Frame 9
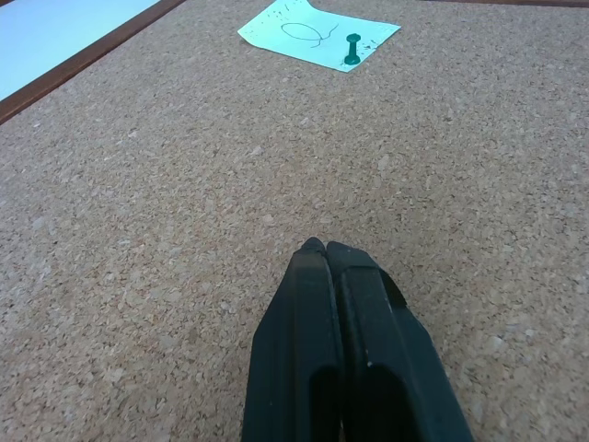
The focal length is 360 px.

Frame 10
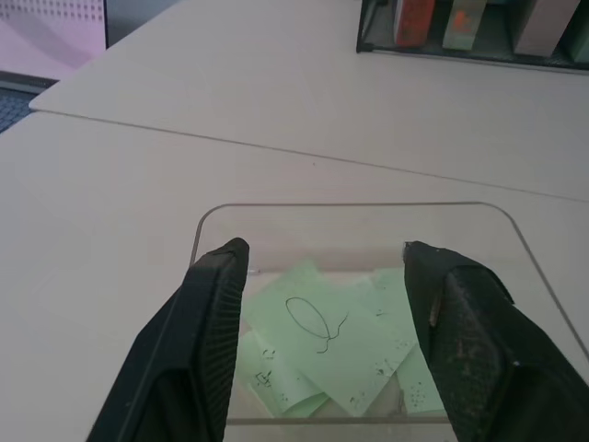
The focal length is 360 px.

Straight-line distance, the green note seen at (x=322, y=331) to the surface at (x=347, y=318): 1.6 cm.
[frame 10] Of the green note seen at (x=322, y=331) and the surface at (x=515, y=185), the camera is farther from the surface at (x=515, y=185).
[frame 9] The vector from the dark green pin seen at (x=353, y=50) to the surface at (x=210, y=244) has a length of 13.2 cm.
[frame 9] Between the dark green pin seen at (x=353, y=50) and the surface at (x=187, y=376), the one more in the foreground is the surface at (x=187, y=376).
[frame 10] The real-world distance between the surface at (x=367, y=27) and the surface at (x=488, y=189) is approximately 28.4 cm.
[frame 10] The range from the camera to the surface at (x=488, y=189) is 26.7 cm.
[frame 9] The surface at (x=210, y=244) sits 11.8 cm from the camera.
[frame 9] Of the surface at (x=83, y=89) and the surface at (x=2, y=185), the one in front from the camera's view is the surface at (x=2, y=185).
